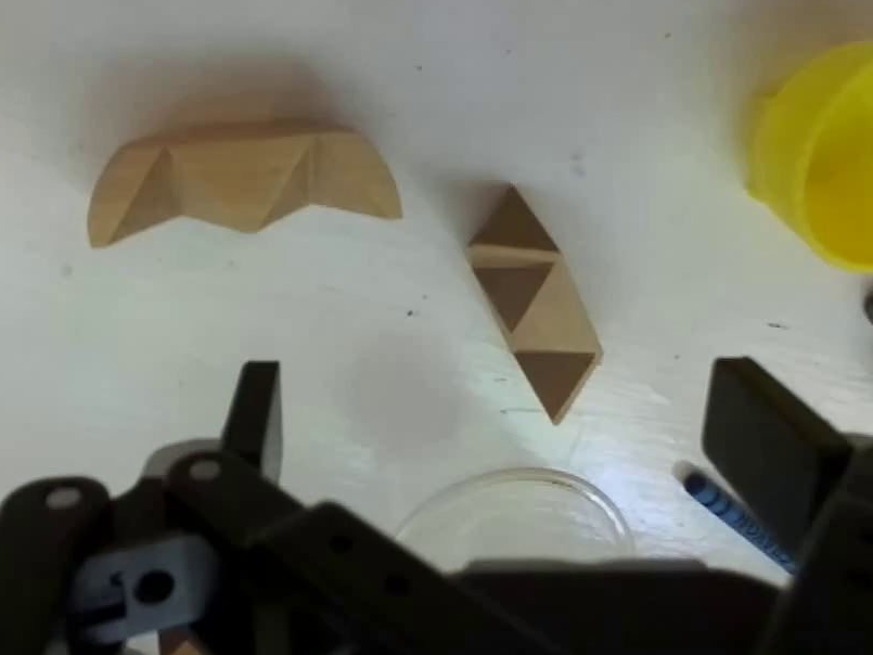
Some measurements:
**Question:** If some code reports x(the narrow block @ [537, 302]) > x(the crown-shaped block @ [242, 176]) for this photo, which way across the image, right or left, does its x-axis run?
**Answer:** Right.

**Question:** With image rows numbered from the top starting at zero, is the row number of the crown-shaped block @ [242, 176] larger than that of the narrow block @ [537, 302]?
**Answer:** No.

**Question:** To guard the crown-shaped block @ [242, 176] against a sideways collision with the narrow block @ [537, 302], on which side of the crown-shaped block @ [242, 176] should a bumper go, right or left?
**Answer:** Right.

